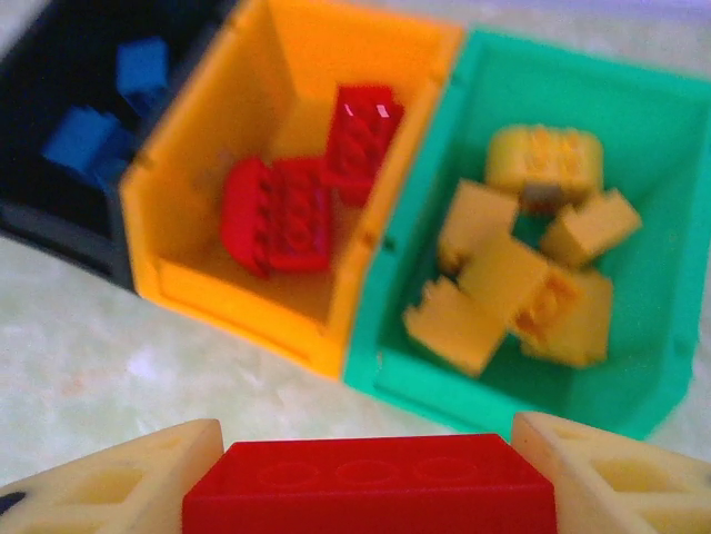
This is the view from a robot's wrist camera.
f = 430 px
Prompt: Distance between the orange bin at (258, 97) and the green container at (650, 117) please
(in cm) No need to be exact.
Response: ~21cm

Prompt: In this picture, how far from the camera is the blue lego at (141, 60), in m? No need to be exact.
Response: Estimated at 0.29m.

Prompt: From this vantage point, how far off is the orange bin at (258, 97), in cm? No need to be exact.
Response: 26cm from the camera.

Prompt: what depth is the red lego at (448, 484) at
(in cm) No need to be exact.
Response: The red lego at (448, 484) sits about 7cm away.

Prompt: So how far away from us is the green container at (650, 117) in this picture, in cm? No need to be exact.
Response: About 20cm.

